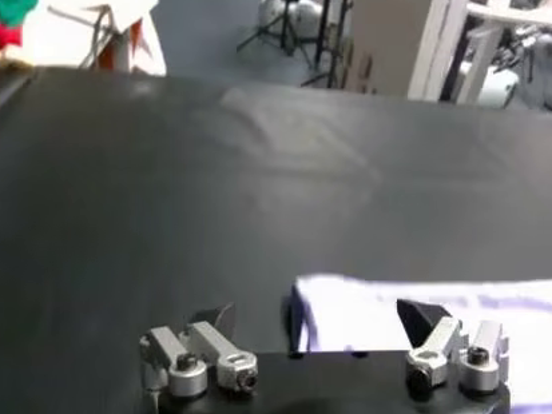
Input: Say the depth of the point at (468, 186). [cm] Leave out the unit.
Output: 41.9
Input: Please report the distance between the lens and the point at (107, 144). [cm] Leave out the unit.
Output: 40.2
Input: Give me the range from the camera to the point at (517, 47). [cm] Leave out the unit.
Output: 204.8
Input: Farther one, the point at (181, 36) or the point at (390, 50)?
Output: point at (181, 36)
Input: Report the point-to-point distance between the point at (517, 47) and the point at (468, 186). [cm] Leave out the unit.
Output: 204.7
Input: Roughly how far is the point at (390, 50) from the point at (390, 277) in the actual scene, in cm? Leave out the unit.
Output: 130.2
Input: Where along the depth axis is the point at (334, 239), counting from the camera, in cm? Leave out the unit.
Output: 33.0
